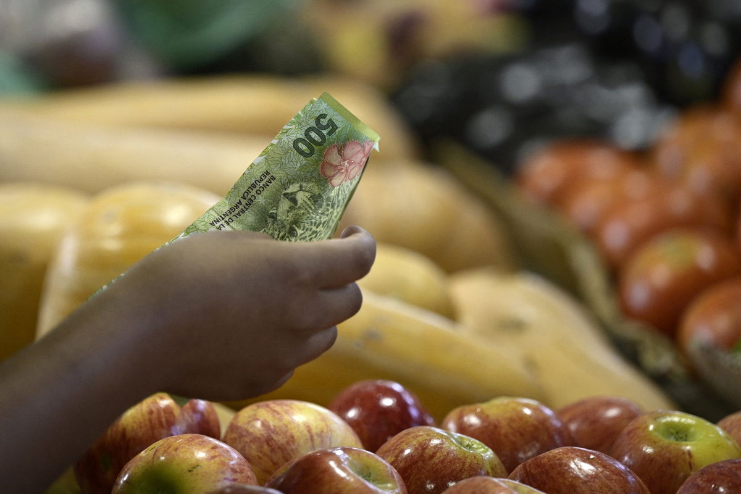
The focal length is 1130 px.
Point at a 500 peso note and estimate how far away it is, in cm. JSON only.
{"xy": [296, 179], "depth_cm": 53.4}
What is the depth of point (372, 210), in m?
1.102
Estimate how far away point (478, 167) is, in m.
1.262
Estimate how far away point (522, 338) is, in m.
0.878
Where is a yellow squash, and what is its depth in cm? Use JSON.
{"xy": [548, 337], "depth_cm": 87.8}
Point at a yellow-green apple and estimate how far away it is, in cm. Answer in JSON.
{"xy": [285, 433], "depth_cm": 56.2}
